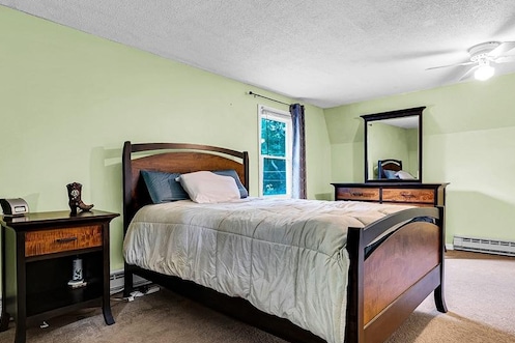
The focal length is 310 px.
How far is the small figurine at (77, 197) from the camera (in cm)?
229.1
